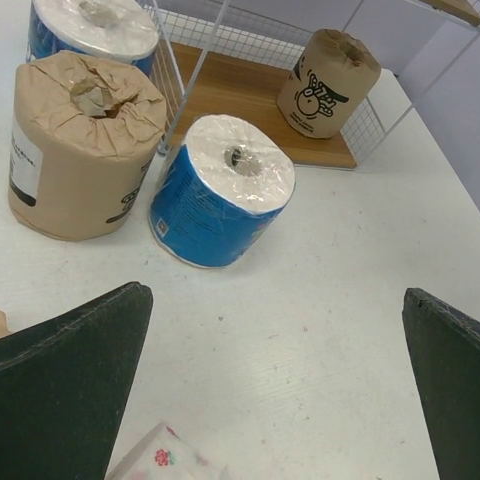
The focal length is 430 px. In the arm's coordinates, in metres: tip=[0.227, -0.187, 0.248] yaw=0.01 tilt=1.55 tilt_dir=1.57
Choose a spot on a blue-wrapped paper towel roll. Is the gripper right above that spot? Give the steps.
Blue-wrapped paper towel roll: pixel (228, 172)
Going straight down, the gripper lands at: (117, 443)
Error right in the picture ~ 0.019 m
Error up in the picture ~ 0.197 m
Picture right, in the arm's axes = (cos(yaw), sin(yaw)) = (cos(0.01), sin(0.01)) = (1.000, 0.010)
Picture up, in the arm's axes = (-sin(yaw), cos(yaw)) = (-0.010, 1.000)
Move = error right * picture right + error up * picture up = 0.019 * (1.000, 0.010) + 0.197 * (-0.010, 1.000) = (0.017, 0.197) m
Target = tip + move = (0.227, -0.187) + (0.017, 0.197) = (0.244, 0.010) m
Distance to move = sqrt(0.017**2 + 0.197**2) = 0.198 m
Lined up (within 0.02 m)? 0.198 >= 0.02, so no
